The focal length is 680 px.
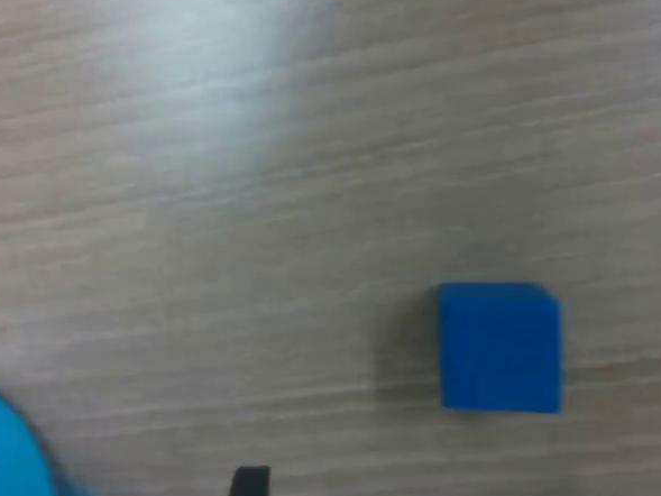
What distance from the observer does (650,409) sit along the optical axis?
17.5 centimetres

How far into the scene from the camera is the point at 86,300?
189mm

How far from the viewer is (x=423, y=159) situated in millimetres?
176

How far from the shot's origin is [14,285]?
0.626 feet

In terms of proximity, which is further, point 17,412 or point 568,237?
point 17,412

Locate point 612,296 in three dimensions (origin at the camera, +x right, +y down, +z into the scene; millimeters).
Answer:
(71, 12, 174)

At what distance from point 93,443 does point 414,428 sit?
0.089 m

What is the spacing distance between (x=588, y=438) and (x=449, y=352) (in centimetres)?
5.3

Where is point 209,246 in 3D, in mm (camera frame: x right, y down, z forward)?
(-33, 0, 184)

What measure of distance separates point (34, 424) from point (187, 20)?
119 millimetres

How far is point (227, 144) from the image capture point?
0.593ft

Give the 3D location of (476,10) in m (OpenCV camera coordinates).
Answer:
(0.036, -0.059, 0.171)

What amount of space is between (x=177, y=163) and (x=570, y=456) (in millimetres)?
128

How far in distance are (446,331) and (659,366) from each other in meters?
0.061

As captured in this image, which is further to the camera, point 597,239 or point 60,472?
point 60,472

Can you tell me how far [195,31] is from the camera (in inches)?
7.05

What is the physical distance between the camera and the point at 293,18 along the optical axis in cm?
17.6

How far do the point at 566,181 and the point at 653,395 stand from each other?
58 millimetres

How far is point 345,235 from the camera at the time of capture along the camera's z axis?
18.0 cm

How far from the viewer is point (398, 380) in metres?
0.182
